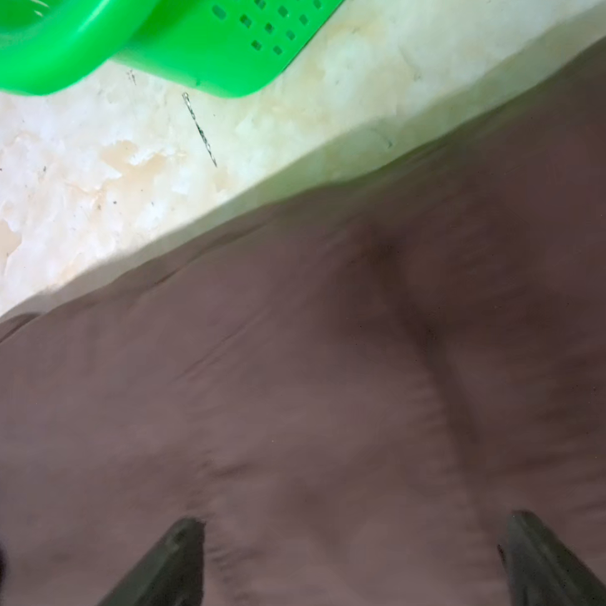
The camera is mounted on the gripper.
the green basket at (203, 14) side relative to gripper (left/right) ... left
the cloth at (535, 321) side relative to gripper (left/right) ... right
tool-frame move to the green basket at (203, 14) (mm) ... left 49, then up 108, then forward 99
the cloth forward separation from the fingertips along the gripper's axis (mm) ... 63
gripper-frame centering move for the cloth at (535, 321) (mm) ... right 62, then up 23
